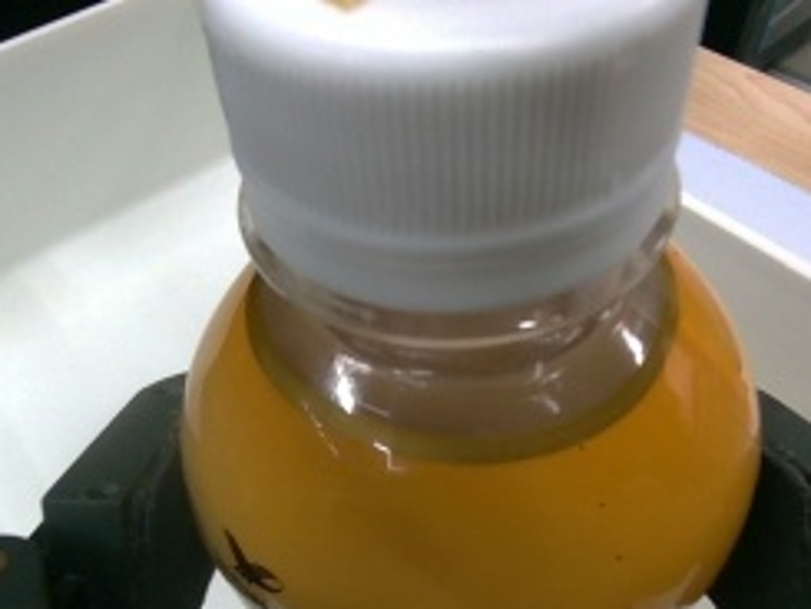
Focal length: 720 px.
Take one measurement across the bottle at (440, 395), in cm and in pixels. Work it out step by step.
Physical span ≈ 5.9 cm
Edges: (187, 395), (753, 395)
Span in the image = 753 − 187 = 566 px
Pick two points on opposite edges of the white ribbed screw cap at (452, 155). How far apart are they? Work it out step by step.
Physical span ≈ 3.4 cm
Edges: (236, 155), (673, 155)
Span in the image = 673 − 236 = 437 px
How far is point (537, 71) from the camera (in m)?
0.044
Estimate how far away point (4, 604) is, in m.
0.061
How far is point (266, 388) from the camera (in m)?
0.068
